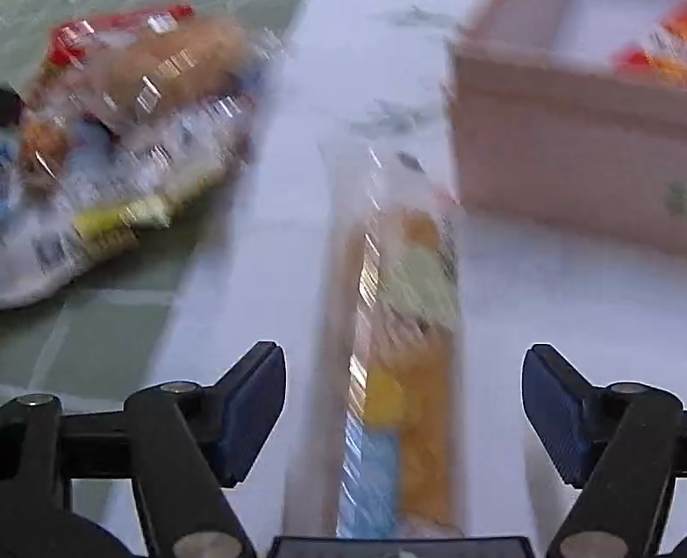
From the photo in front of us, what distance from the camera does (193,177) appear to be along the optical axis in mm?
258

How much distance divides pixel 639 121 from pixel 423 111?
12.3cm

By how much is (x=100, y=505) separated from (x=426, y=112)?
20.8 cm

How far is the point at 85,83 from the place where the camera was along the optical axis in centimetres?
29.1

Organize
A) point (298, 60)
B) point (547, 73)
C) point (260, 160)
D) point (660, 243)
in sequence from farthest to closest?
point (298, 60)
point (260, 160)
point (660, 243)
point (547, 73)

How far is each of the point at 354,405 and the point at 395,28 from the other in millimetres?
246

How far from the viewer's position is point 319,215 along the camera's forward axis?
0.254 meters

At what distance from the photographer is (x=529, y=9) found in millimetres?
254

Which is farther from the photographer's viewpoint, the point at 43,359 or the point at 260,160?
the point at 260,160

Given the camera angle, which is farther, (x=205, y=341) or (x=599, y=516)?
(x=205, y=341)

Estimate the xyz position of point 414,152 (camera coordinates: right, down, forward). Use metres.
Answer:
(0.029, -0.052, 0.267)

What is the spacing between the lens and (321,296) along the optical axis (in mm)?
227

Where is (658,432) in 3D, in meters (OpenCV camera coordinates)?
(0.040, 0.021, 0.077)

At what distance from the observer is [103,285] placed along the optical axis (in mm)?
252

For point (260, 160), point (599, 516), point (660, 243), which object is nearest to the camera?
point (599, 516)

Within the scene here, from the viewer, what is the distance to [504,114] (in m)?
0.198

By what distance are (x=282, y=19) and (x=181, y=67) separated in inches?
4.38

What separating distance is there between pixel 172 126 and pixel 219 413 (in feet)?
0.689

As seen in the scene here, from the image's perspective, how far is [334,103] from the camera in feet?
0.991

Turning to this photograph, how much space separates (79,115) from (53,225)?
6.5 cm

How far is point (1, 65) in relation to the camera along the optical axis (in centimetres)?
42.6

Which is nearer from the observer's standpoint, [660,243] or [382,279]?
[382,279]

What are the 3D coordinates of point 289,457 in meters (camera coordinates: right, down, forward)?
(-0.016, 0.053, 0.190)
